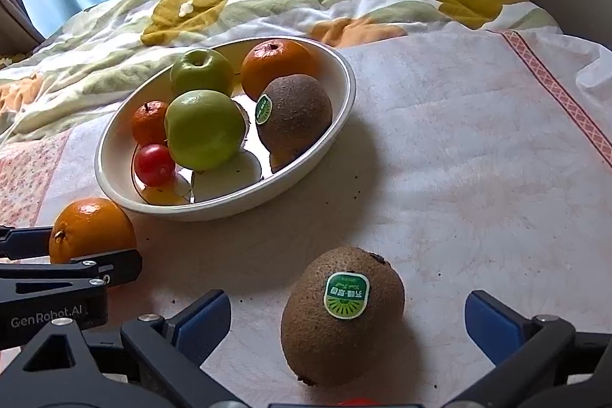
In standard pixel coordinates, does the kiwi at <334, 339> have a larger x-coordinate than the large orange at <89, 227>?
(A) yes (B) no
A
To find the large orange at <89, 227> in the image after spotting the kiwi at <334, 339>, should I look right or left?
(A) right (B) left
B
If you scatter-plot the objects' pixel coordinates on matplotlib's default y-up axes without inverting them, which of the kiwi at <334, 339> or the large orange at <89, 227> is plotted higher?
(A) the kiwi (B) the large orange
A
